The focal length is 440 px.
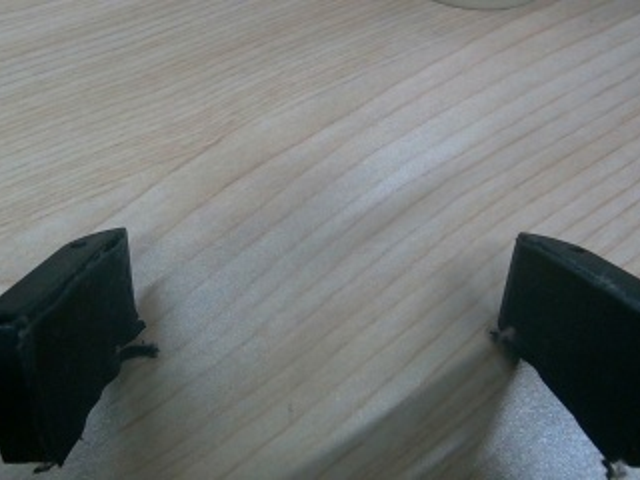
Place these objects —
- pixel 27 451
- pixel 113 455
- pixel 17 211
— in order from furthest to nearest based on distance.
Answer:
1. pixel 17 211
2. pixel 113 455
3. pixel 27 451

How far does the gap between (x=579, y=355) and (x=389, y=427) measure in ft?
0.179

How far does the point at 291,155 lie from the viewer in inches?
5.76

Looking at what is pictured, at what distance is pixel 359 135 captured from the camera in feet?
0.497

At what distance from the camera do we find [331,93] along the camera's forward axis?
15.7 centimetres

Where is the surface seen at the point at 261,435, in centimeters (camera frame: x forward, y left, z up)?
(11.4, 1.6, -5.2)

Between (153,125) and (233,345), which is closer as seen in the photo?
(233,345)

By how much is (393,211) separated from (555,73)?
0.289 ft

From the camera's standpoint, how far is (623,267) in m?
0.141

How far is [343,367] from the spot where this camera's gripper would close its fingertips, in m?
0.030

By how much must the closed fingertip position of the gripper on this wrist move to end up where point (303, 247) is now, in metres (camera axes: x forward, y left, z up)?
(0.021, 0.004, 0.005)

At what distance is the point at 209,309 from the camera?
4.91 inches

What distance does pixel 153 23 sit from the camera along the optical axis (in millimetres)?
162

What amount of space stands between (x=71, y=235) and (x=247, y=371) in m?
0.070

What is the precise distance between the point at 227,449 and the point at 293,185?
0.080m

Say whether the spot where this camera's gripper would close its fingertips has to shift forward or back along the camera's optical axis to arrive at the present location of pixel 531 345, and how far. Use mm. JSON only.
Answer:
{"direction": "back", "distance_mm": 20}

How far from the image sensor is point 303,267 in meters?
0.132

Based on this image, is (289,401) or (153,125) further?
(153,125)

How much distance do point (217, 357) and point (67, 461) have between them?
45mm

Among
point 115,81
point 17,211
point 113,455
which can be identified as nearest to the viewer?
point 113,455

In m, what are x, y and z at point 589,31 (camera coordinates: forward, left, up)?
(0.180, -0.104, 0.082)

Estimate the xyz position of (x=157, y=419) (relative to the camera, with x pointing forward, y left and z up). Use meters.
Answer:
(0.113, 0.044, -0.048)

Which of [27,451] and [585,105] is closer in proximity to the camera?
[27,451]

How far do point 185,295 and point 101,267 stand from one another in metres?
0.048

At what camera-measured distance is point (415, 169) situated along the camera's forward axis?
14.9 centimetres

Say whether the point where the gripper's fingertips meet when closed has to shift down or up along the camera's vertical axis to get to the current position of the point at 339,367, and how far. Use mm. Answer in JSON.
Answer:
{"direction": "down", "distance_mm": 28}

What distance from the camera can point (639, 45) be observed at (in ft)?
0.587
